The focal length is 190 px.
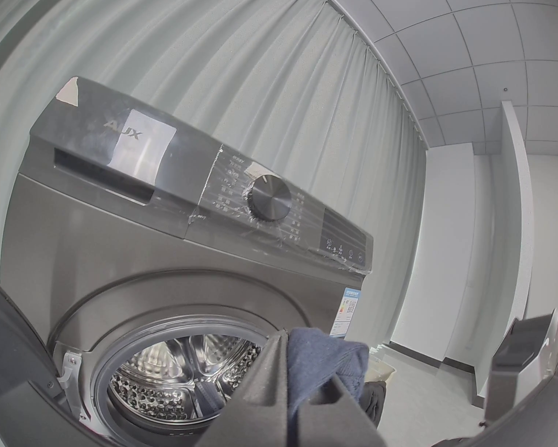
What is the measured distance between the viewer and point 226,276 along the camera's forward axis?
0.773 ft

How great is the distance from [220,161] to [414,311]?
2.58 m

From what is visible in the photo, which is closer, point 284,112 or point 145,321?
point 145,321

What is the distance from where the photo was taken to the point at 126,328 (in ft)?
0.55

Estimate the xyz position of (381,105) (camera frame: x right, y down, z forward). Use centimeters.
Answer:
(98.7, -116.2, 152.6)

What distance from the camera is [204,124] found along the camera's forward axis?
0.71 metres

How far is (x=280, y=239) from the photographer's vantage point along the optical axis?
0.26 metres

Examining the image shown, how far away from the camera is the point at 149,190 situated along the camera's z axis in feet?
0.57

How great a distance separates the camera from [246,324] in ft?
0.82

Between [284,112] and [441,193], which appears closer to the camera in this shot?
[284,112]

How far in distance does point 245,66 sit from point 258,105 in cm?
23.1

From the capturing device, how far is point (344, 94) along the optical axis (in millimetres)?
1200

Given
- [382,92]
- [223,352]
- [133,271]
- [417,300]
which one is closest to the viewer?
[133,271]

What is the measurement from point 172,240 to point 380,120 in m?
1.93

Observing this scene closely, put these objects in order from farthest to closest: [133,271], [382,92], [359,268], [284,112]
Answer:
[382,92] → [284,112] → [359,268] → [133,271]

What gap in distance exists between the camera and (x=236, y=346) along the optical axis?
1.840 ft

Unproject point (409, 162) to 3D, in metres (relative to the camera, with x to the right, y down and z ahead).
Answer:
(1.522, -0.740, 1.894)

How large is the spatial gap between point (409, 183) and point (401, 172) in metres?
0.26

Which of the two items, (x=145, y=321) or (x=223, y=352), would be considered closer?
(x=145, y=321)

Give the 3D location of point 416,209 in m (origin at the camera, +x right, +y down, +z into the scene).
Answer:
(1.725, -0.191, 2.037)

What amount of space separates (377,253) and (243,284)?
1516 millimetres

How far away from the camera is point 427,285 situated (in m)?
1.82

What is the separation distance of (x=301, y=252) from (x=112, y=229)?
0.24 metres
